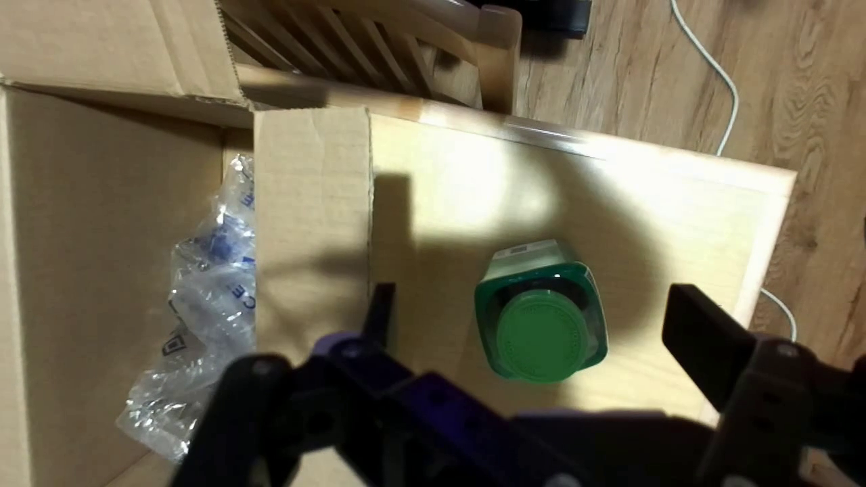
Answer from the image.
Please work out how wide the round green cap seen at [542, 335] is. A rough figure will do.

2 inches

